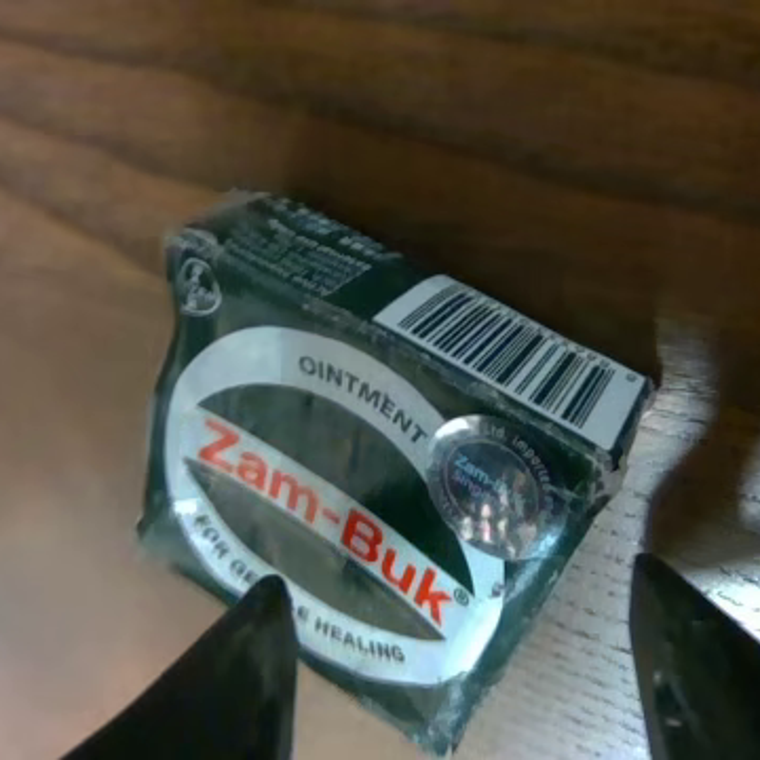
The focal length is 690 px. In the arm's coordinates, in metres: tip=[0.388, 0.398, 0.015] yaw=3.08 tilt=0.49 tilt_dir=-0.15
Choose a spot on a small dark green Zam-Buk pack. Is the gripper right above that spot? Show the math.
Small dark green Zam-Buk pack: pixel (395, 431)
Going straight down, the gripper lands at: (442, 628)
Error right in the picture ≈ -0.005 m
Error up in the picture ≈ 0.031 m
Picture right, in the arm's axes = (cos(yaw), sin(yaw)) = (cos(3.08), sin(3.08)) = (-0.998, 0.062)
Picture up, in the arm's axes = (-sin(yaw), cos(yaw)) = (-0.062, -0.998)
Move = error right × picture right + error up × picture up = -0.005 × (-0.998, 0.062) + 0.031 × (-0.062, -0.998) = (0.003, -0.031) m
Goal = tip + move = (0.388, 0.398) + (0.003, -0.031) = (0.391, 0.367) m
Distance to move = √(0.003² + (-0.031)²) = 0.031 m
Lined up (within 0.02 m)? 0.031 ≥ 0.02, so no
